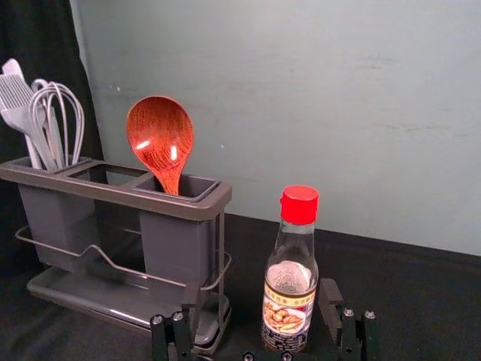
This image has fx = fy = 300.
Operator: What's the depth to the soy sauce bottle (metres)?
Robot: 0.244 m from the camera.
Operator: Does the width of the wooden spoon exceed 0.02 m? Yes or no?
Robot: Yes.
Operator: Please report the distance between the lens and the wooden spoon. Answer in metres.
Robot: The depth is 0.279 m.
